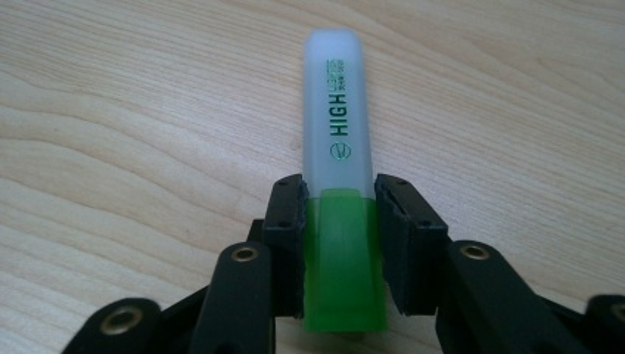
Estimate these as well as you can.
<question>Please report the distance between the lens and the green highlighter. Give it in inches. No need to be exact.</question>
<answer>3 in</answer>
